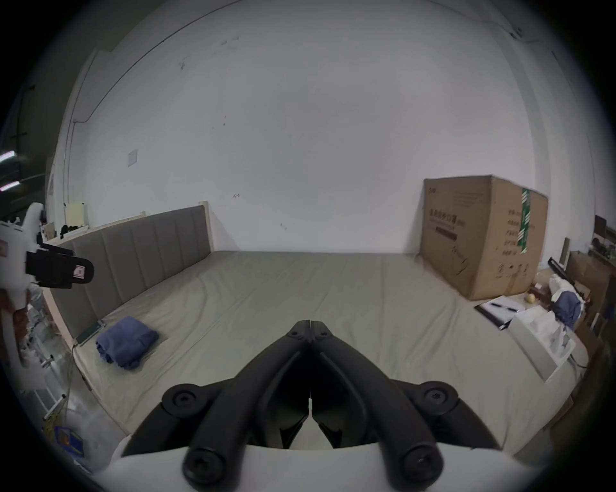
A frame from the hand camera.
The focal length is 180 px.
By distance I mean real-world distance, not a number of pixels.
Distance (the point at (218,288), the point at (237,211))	0.66 meters.
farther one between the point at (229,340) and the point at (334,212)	The point at (334,212).
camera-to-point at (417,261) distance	0.96 meters.
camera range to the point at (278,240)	1.23 meters.
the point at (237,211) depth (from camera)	1.21 meters.
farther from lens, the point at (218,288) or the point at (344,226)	The point at (344,226).
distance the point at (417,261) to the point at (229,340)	1.03 meters.
